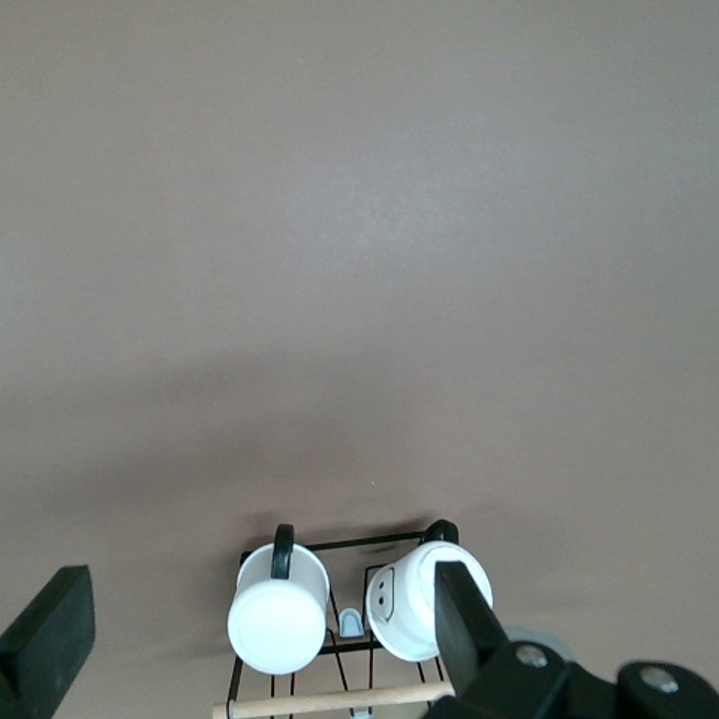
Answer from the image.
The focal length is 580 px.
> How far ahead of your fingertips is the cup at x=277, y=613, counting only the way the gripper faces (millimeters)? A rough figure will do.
The cup at x=277, y=613 is 319 mm ahead.
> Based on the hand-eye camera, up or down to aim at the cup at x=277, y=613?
Shift down, then it points at the cup at x=277, y=613.
